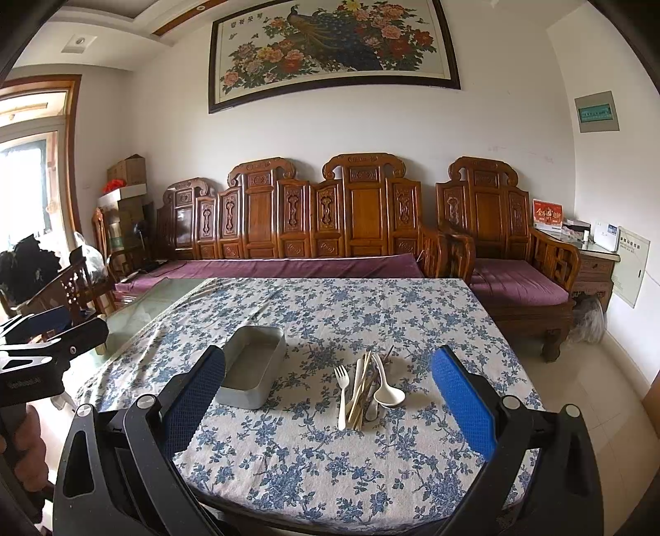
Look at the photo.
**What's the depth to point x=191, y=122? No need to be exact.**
155cm from the camera.

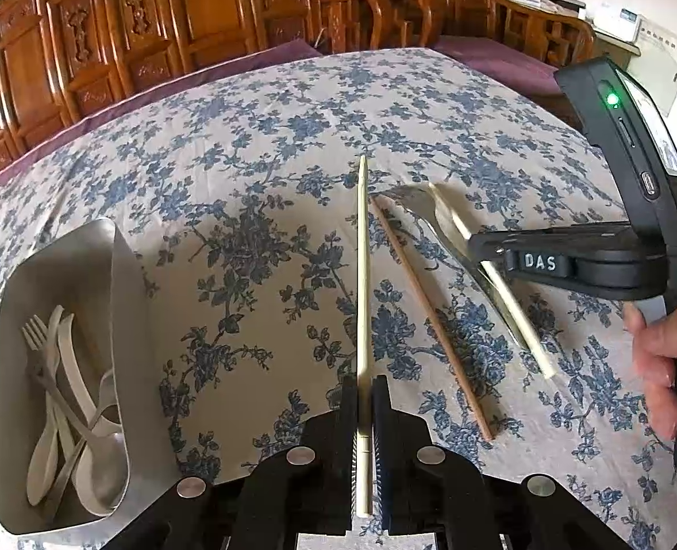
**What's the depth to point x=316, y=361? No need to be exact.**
20cm from the camera.

